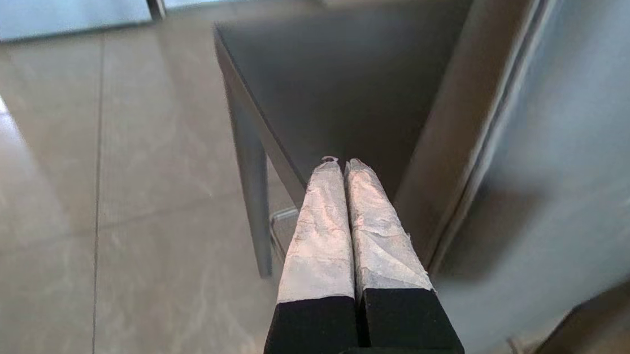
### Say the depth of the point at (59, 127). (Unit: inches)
46.1 in from the camera.

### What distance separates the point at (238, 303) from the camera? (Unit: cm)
78.7 cm, roughly.

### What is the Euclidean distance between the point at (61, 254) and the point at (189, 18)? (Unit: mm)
Around 1307 mm, point to point.

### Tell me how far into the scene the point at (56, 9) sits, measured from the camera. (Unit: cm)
I'd estimate 152.3 cm.

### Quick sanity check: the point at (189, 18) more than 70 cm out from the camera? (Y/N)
Y.

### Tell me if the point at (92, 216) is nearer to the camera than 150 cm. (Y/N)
Y.

